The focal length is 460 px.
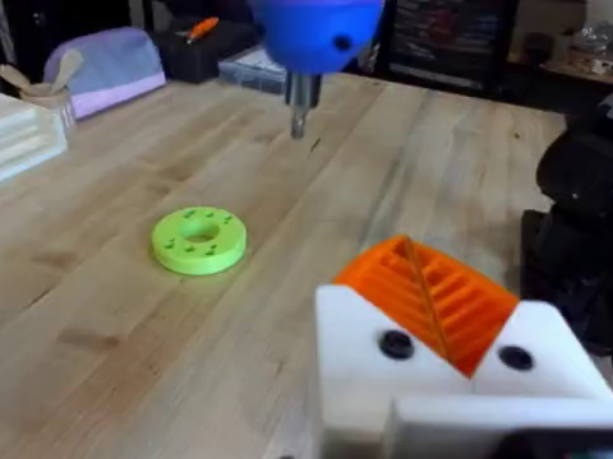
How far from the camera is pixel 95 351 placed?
13.53 inches

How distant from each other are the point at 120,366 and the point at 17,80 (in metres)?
0.42

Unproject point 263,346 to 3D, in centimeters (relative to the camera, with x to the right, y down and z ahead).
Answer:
(-3.4, 9.1, 36.2)

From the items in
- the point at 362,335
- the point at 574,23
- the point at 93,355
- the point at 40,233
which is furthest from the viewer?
the point at 574,23

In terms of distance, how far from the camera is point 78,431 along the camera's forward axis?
293 mm

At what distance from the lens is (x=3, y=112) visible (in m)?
0.55

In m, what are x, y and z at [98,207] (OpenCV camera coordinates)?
(-0.224, -0.024, 0.496)

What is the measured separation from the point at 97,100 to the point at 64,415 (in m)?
0.51

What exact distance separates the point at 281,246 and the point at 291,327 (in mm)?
107

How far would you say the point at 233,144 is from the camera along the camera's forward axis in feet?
2.10

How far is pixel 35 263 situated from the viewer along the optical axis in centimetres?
41.6

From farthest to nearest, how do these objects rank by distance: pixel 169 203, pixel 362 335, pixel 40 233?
pixel 169 203 → pixel 40 233 → pixel 362 335

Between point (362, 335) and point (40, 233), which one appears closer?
point (362, 335)

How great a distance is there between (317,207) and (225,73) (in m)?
0.42

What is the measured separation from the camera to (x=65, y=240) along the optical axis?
0.45m

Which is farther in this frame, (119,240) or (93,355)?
(119,240)

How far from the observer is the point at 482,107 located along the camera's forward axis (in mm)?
844

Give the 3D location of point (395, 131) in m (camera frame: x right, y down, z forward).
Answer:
(0.136, -0.150, 0.723)

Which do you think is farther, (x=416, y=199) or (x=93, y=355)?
(x=416, y=199)

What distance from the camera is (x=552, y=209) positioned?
424 mm

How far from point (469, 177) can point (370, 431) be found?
0.57 meters

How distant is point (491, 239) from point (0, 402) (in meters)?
0.46

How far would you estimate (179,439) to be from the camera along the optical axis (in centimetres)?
29.5
